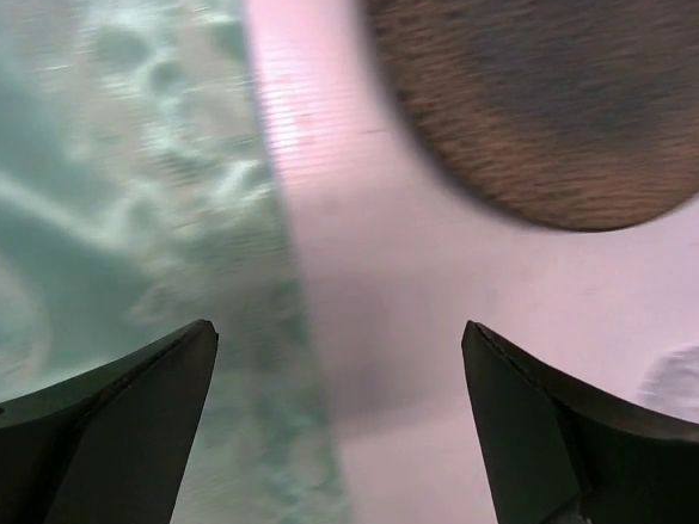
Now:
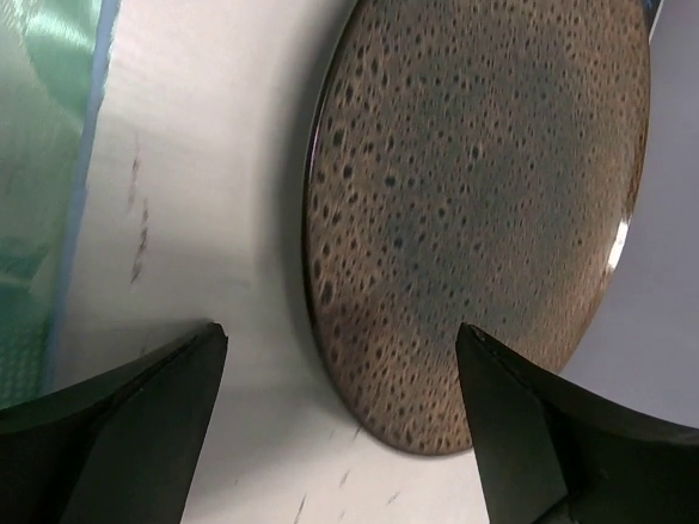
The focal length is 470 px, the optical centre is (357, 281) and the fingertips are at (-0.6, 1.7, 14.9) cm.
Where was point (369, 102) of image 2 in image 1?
out of view
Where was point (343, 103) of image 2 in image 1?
out of view
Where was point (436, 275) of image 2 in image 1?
[547, 73]
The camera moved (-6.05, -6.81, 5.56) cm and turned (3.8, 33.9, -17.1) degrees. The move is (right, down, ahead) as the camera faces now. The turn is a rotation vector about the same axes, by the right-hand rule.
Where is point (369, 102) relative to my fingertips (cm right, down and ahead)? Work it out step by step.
Match in image 1: out of view, so can't triangulate
Estimated depth: about 14.9 cm
Right of the camera = (x - centre x) * depth / focal length = (369 - 357) * 14.9 / 470 = 0.4 cm
Down from the camera = (y - centre y) * depth / focal length = (102 - 281) * 14.9 / 470 = -5.7 cm
From the fingertips = (right, down, depth) - fingertips = (0.4, -5.7, 14.9) - (-0.6, 1.7, 14.9) = (1.0, -7.4, 0.0) cm
Is that point where the fingertips would close? no
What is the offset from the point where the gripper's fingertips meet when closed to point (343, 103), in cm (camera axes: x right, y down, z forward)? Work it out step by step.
Match in image 1: out of view, so can't triangulate
Estimated depth: about 14.1 cm
Right of the camera = (x - centre x) * depth / focal length = (343 - 357) * 14.1 / 470 = -0.4 cm
Down from the camera = (y - centre y) * depth / focal length = (103 - 281) * 14.1 / 470 = -5.3 cm
From the fingertips = (right, down, depth) - fingertips = (-0.4, -5.3, 14.1) - (-0.6, 1.7, 14.9) = (0.2, -7.0, -0.8) cm
Is that point where the fingertips would close? no
